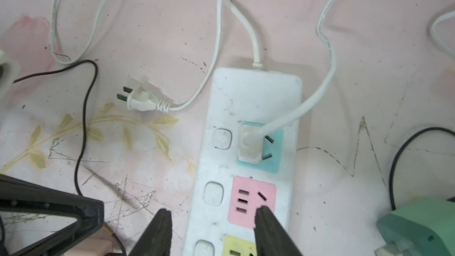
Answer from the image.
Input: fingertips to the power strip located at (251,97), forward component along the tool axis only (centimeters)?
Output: 10.4 centimeters or so.
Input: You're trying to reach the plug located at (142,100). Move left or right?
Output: The answer is left.
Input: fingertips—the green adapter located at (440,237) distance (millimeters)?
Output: My estimate: 141 millimeters.
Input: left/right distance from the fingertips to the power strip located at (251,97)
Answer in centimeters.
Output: Close to 3.5 centimeters to the right.
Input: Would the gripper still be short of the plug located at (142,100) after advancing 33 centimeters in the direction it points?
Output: no
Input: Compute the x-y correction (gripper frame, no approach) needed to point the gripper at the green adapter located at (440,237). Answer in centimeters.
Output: You'd move 13.6 centimeters to the right and 3.4 centimeters down.
